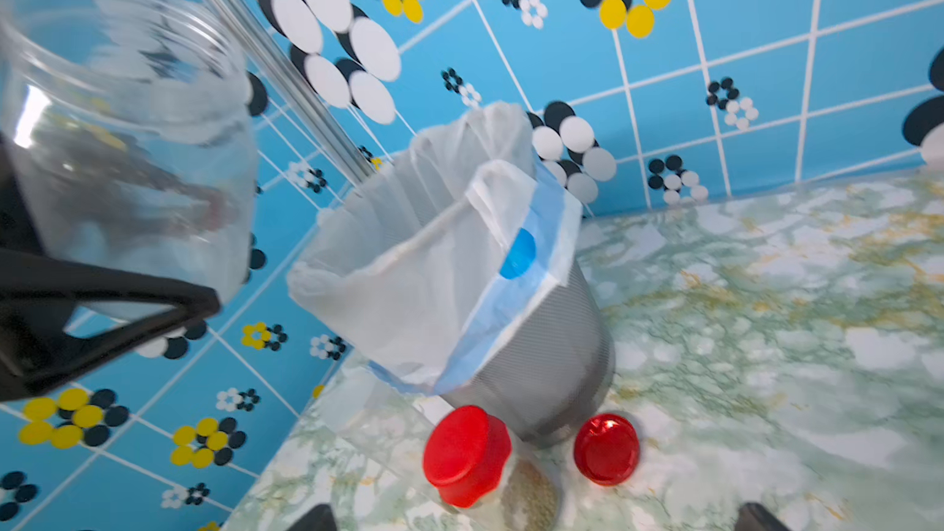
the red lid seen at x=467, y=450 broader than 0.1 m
No.

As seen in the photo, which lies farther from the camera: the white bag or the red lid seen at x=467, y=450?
The red lid.

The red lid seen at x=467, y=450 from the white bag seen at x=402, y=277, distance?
0.135 m.

